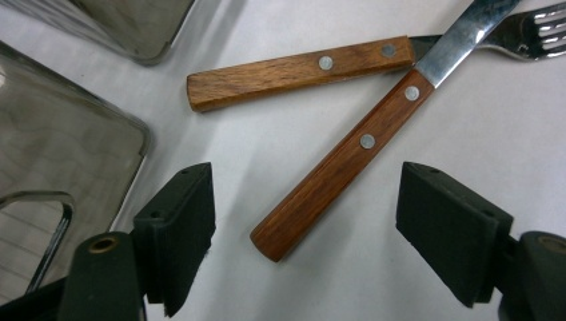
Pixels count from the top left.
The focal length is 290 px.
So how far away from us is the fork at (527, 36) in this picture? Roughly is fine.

5 inches

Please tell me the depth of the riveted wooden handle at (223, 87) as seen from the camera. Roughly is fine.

5 inches

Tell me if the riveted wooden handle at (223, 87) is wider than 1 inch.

no

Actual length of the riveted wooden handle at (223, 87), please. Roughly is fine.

4 inches

